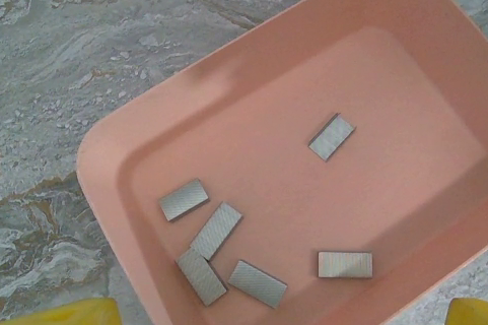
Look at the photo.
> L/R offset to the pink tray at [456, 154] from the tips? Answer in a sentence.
Centering the tool tip on the pink tray calls for a sideways translation of 3.6 inches to the right.
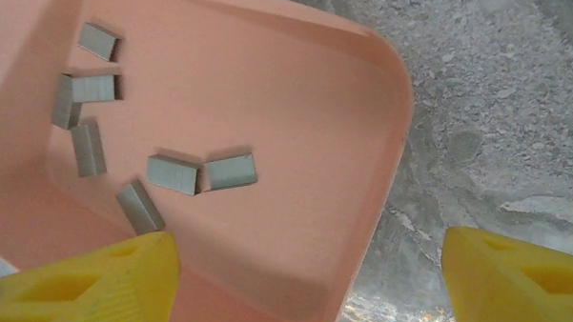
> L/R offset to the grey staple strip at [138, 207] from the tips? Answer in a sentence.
Centering the tool tip on the grey staple strip at [138, 207] calls for a sideways translation of 3.1 inches to the left.
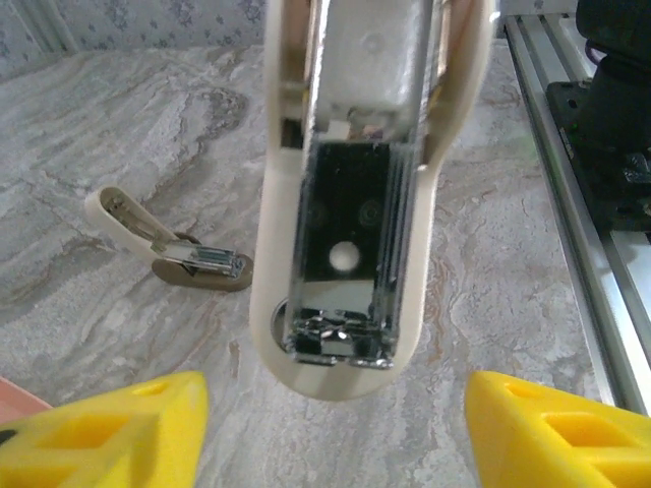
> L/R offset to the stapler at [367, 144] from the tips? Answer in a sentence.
Centering the tool tip on the stapler at [367, 144] calls for a sideways translation of 0.2 inches to the right.
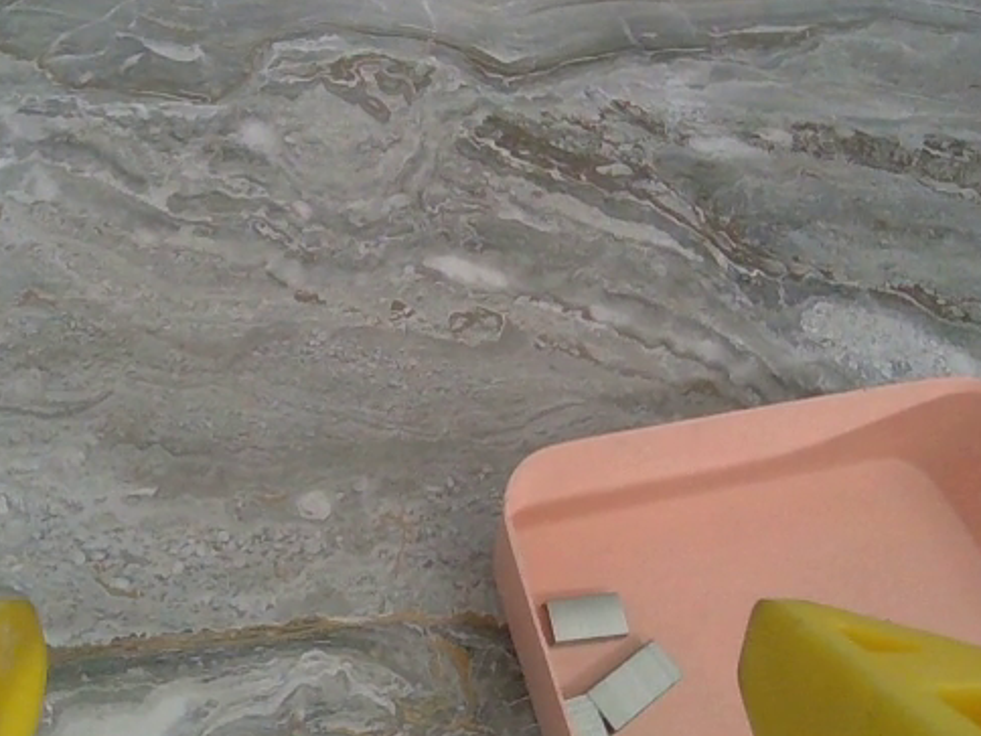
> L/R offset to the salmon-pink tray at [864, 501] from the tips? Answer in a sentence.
Centering the tool tip on the salmon-pink tray calls for a sideways translation of 6.4 inches to the right.
